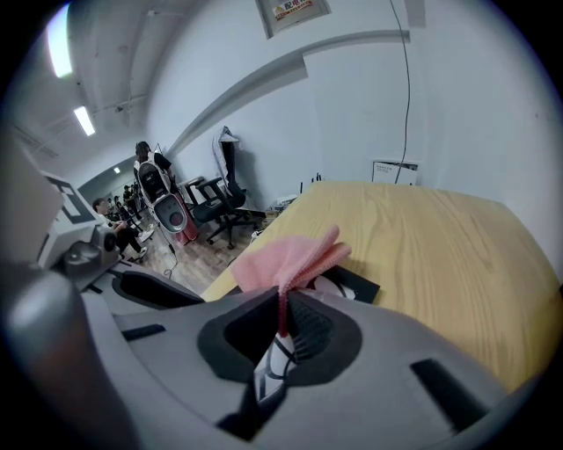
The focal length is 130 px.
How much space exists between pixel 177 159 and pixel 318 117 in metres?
3.003

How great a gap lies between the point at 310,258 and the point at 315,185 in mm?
300

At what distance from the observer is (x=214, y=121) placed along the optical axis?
1254 mm

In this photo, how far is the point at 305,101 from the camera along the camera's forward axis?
29.27 inches

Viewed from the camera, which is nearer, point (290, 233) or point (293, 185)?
point (290, 233)

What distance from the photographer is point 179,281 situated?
110.3 centimetres

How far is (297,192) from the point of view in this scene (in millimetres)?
1218

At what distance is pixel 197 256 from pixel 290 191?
50.62 inches

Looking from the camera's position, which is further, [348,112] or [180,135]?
[180,135]

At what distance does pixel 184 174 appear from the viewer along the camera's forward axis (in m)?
2.396

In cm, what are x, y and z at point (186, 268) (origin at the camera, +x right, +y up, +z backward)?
(-106.9, -52.3, -123.9)

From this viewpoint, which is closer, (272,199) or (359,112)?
(359,112)

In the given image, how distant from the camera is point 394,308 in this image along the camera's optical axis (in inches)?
3.31

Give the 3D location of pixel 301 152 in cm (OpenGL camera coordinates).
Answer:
(15.1, 55.5, -98.9)

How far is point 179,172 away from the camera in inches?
98.05

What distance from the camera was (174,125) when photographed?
1.487 metres

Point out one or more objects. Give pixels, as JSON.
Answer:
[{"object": "pink cloth", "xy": [286, 261]}]

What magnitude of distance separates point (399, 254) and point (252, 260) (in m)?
0.175
